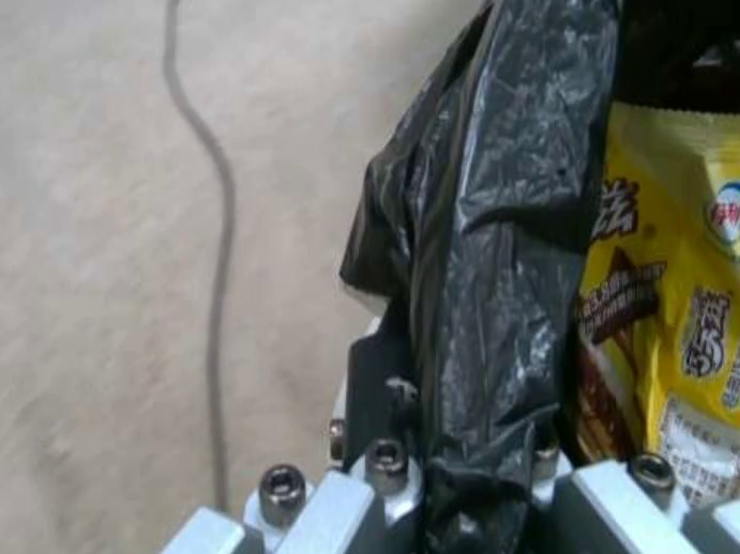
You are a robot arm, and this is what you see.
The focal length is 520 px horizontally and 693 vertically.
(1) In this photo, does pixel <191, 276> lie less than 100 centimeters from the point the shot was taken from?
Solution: Yes.
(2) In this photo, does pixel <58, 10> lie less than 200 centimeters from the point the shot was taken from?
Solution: Yes.
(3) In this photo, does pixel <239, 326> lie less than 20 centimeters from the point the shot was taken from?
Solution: No.
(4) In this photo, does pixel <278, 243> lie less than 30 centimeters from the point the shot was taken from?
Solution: No.
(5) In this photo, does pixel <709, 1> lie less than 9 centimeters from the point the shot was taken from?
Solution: No.
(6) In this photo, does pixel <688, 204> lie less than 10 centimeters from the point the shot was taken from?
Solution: No.
